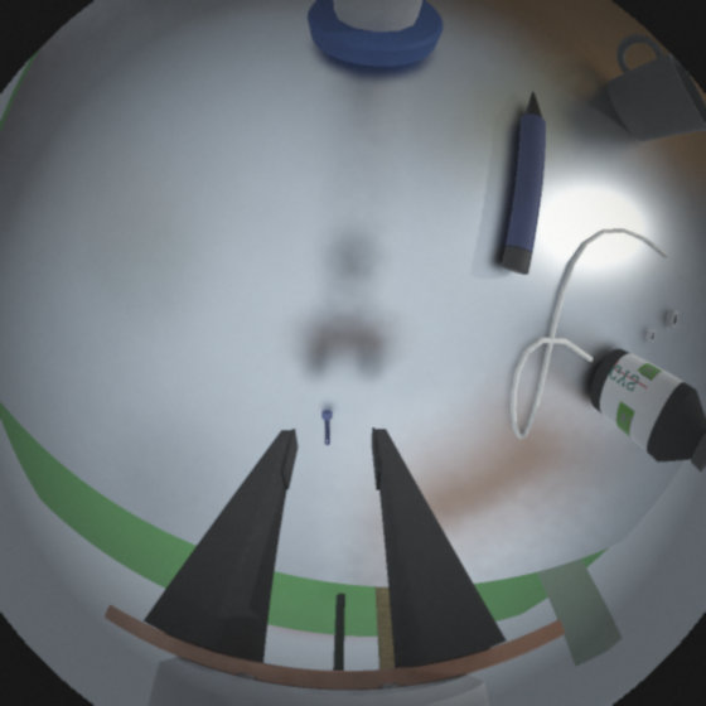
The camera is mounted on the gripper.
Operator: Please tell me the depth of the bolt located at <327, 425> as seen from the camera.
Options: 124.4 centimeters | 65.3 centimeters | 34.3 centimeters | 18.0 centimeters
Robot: 18.0 centimeters
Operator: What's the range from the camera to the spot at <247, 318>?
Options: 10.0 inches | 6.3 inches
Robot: 6.3 inches
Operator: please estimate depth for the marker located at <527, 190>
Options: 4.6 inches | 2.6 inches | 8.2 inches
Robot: 4.6 inches
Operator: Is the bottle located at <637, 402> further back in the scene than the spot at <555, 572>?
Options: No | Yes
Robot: No
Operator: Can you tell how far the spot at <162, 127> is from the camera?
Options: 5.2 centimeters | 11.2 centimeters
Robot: 11.2 centimeters
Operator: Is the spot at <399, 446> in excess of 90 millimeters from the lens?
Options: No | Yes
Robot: Yes
